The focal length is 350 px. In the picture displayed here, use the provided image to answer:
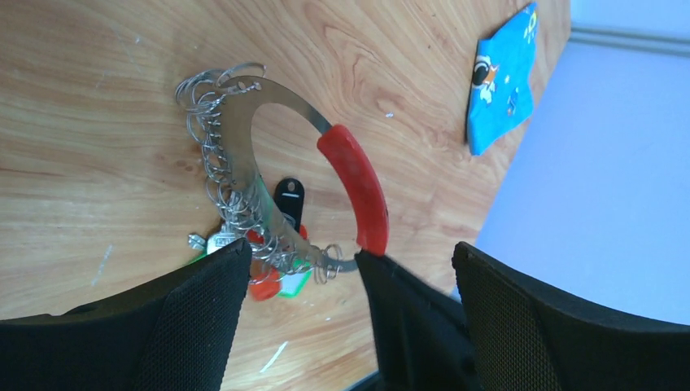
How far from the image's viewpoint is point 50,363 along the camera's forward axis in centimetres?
5.3

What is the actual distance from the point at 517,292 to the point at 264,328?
249mm

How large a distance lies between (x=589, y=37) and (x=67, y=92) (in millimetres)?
875

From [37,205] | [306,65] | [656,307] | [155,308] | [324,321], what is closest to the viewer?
[155,308]

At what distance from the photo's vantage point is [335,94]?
25.0 cm

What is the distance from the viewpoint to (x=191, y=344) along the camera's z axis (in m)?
0.09

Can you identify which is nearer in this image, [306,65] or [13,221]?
[13,221]

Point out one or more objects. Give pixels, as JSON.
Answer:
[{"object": "keyring", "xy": [236, 155]}]

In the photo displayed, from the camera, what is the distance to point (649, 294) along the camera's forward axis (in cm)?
64.2

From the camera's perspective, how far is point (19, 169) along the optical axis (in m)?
0.13

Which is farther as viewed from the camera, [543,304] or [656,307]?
[656,307]

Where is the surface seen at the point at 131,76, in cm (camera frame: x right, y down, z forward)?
(-9.4, -5.3, 14.9)

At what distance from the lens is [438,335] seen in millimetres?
171

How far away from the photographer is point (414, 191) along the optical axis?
0.42 metres

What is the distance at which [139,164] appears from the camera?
16.5 cm

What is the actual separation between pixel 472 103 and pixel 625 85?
47.8 cm

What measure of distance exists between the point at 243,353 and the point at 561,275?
68.3 centimetres

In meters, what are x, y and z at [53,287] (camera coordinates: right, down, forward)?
(-0.135, 0.040, 0.157)
